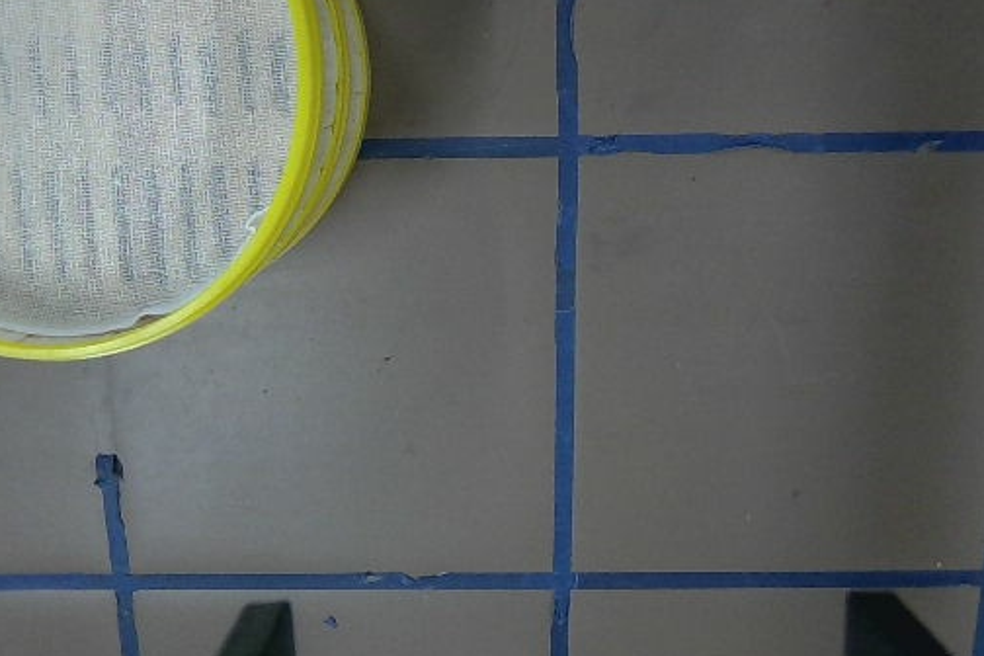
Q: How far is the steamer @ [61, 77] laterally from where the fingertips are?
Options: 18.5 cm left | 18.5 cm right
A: 18.5 cm left
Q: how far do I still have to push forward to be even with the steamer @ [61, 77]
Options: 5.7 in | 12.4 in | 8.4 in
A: 8.4 in
